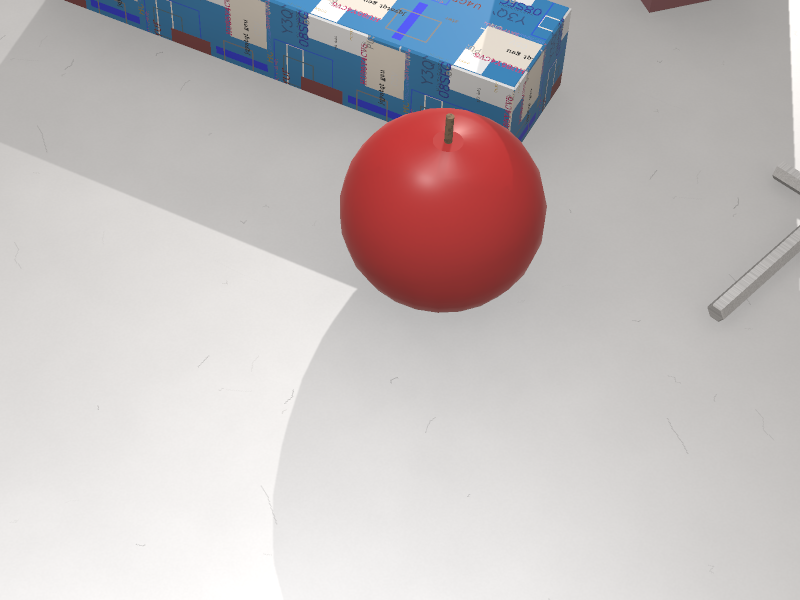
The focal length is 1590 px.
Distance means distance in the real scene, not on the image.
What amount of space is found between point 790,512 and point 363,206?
0.511 feet

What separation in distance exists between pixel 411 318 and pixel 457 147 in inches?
2.50

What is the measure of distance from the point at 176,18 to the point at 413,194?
6.27 inches

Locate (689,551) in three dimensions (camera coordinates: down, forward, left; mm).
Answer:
(72, 459, -83)

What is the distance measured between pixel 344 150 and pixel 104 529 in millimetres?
171

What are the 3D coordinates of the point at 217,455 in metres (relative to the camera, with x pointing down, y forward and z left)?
(0.046, 0.475, 0.054)

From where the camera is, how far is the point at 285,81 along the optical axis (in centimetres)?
58.1

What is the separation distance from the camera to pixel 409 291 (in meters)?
0.485

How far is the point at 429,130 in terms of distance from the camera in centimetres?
48.3

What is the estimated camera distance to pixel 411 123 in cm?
48.8

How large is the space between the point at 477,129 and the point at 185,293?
0.110 meters

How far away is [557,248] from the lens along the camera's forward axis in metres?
0.534

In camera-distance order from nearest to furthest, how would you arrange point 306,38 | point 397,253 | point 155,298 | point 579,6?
point 397,253 < point 155,298 < point 306,38 < point 579,6

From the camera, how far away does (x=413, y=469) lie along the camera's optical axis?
474 mm

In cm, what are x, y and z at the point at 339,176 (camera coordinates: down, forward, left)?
(-4.3, 55.3, 2.1)

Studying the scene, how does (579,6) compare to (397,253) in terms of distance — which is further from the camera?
(579,6)

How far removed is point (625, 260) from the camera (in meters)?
0.532

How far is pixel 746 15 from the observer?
2.026 feet

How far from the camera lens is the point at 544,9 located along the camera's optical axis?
21.94 inches

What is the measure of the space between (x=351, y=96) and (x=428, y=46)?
4.1 centimetres

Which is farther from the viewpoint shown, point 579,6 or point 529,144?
point 579,6

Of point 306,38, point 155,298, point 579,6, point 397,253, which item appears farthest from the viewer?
point 579,6
